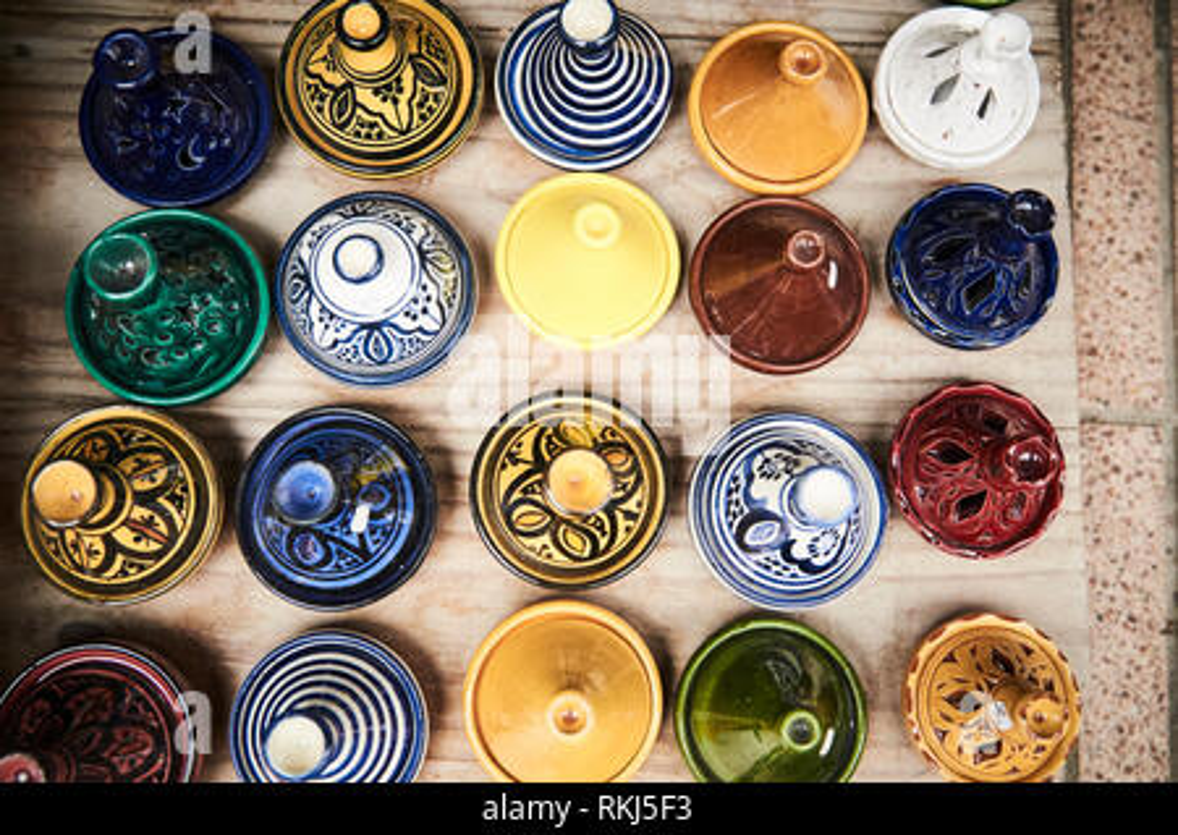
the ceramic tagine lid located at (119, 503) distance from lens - 52.4 cm
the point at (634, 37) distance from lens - 56.6 cm
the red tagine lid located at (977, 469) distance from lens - 54.7 cm
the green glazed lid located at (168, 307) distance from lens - 53.9 cm
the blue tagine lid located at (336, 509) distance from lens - 52.6 cm
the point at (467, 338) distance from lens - 57.6 cm
